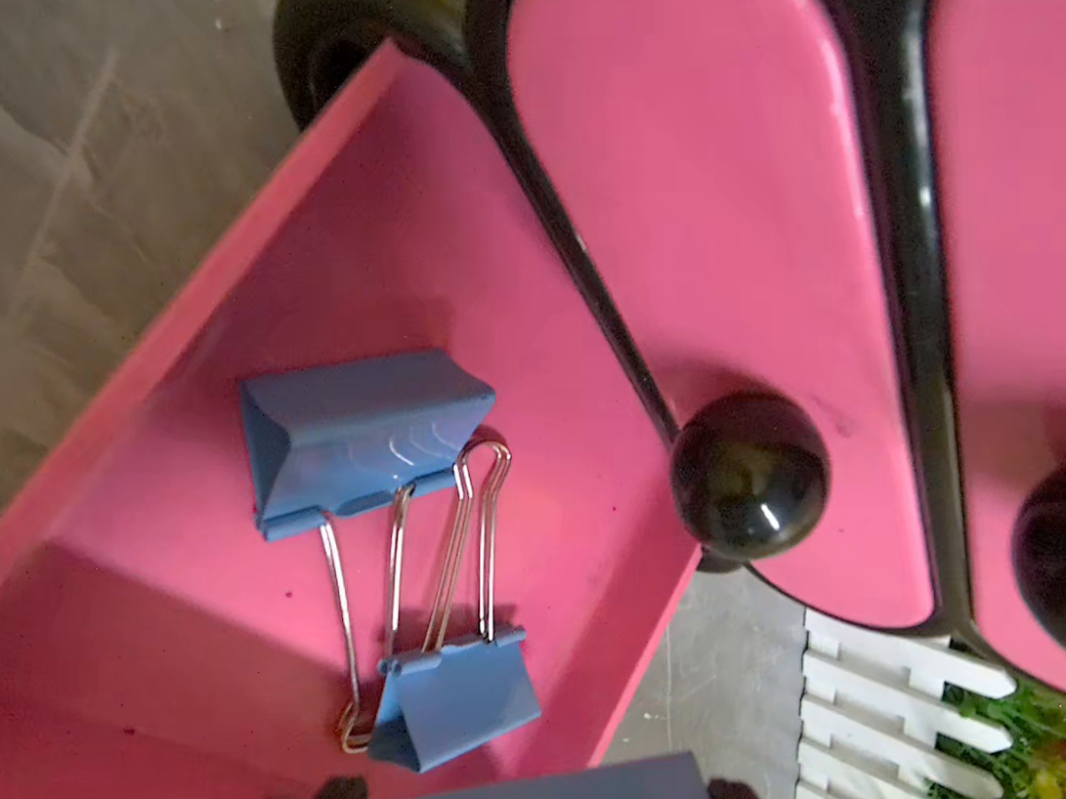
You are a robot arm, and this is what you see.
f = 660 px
Query: If the arm adds an item to the right end of the row formed by the blue binder clip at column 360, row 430 and the pink dustpan, which one does it go next to, the pink dustpan or the blue binder clip?
Result: the blue binder clip
Query: Would nudging the pink dustpan leftward in the camera's view give it more room from the blue binder clip?
Result: yes
Query: If you swept your eyes down from the top edge of the picture, which of the blue binder clip or the pink dustpan would you come to first?
Result: the blue binder clip
